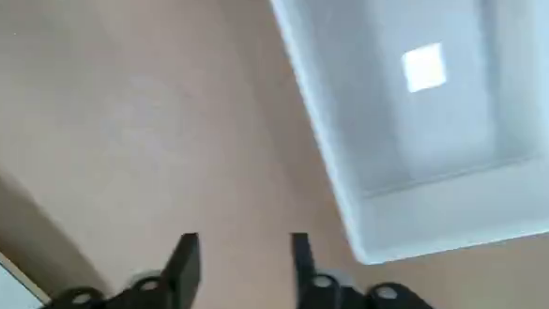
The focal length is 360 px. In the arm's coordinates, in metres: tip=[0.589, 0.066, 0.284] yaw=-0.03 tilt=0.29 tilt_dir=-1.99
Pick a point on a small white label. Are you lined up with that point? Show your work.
Small white label: pixel (422, 62)
Going straight down, the gripper lands at: (287, 75)
Offset right in the picture ≈ 0.147 m
Offset up in the picture ≈ 0.017 m
Picture right, in the arm's axes = (cos(yaw), sin(yaw)) = (cos(-0.03), sin(-0.03)) = (1.000, -0.030)
Picture up, in the arm's axes = (-sin(yaw), cos(yaw)) = (0.030, 1.000)
Move = offset right · picture right + offset up · picture up = 0.147 · (1.000, -0.030) + 0.017 · (0.030, 1.000) = (0.148, 0.013) m
New position = tip + move = (0.589, 0.066) + (0.148, 0.013) = (0.737, 0.079) m
Length of the move = √(0.148² + 0.013²) = 0.149 m
Lined up (within 0.02 m)? 0.149 ≥ 0.02, so no
